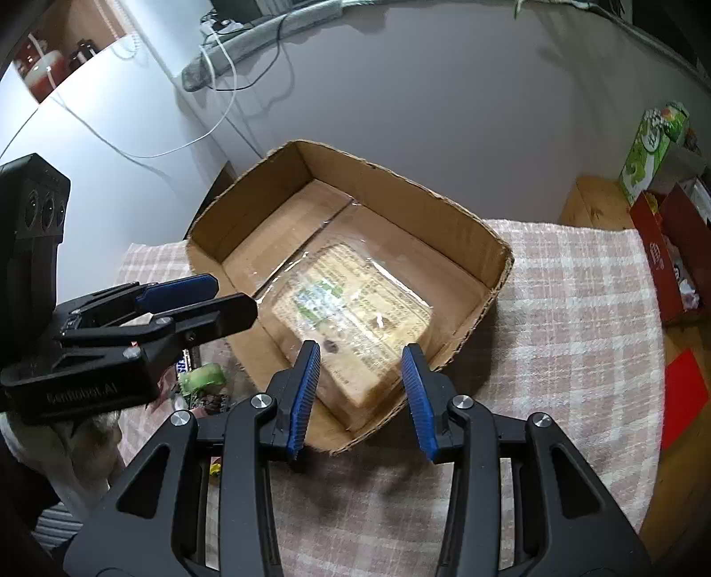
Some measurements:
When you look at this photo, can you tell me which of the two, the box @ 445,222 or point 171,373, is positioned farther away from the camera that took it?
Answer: Point 171,373
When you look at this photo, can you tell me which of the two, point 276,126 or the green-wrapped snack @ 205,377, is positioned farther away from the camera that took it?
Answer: Point 276,126
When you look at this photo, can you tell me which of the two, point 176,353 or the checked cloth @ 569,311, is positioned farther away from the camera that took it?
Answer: The checked cloth @ 569,311
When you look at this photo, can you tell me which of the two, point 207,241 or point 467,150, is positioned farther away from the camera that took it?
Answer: Point 467,150
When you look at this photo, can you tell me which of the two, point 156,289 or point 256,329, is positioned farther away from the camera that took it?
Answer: Point 256,329
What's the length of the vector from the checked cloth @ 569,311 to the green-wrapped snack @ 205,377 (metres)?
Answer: About 0.329 m
